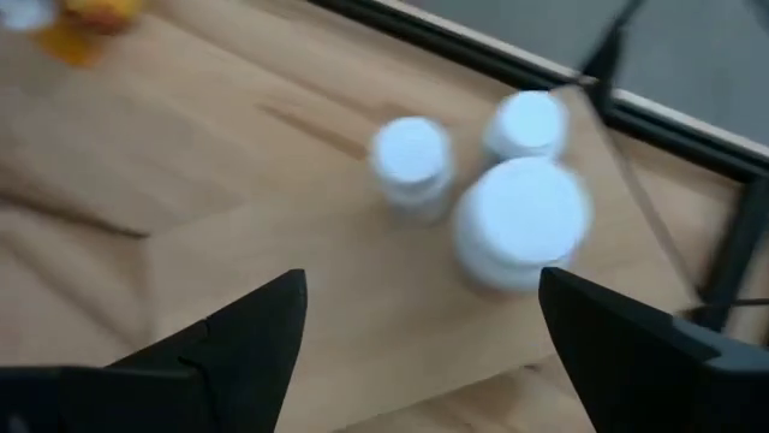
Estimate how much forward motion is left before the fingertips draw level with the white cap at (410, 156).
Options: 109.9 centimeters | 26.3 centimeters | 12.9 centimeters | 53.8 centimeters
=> 12.9 centimeters
